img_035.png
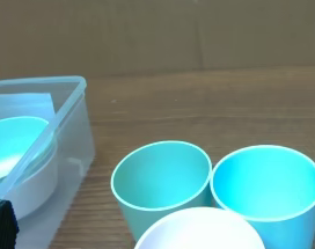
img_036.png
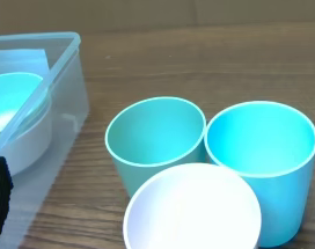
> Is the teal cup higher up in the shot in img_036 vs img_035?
yes
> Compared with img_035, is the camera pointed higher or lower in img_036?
lower
